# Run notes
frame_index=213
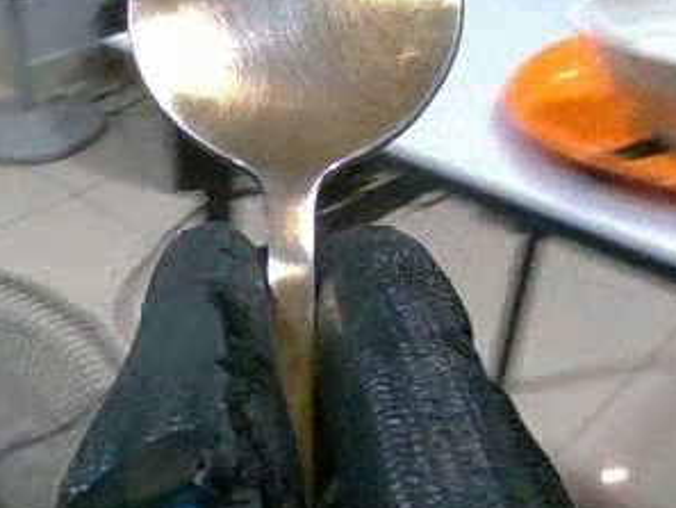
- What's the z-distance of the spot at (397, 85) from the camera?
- 11.2 centimetres.
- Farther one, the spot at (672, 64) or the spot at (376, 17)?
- The spot at (672, 64).
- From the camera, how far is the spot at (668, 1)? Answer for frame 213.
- 55.9 centimetres.
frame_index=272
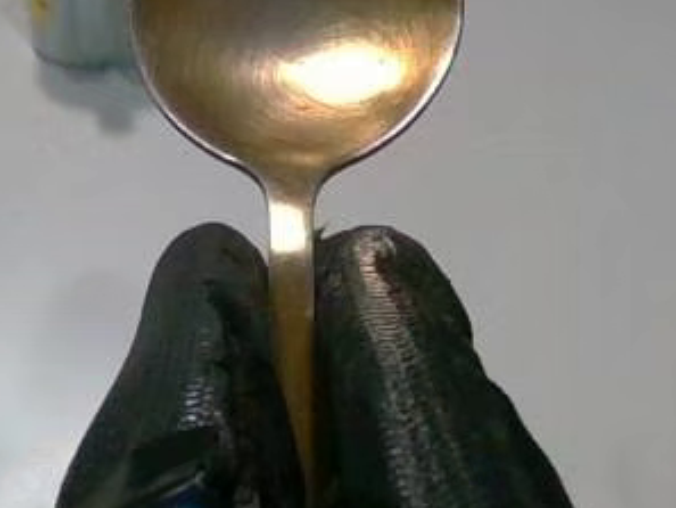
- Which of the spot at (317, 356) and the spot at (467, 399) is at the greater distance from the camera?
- The spot at (317, 356).
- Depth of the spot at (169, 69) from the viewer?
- 11.7 centimetres.
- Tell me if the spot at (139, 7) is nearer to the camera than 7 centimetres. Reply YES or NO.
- NO.
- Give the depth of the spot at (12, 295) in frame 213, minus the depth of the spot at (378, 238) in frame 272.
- 62.9 centimetres.
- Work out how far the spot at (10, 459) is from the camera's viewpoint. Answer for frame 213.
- 79.0 centimetres.
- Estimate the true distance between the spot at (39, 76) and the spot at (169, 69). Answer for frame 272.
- 33.3 centimetres.
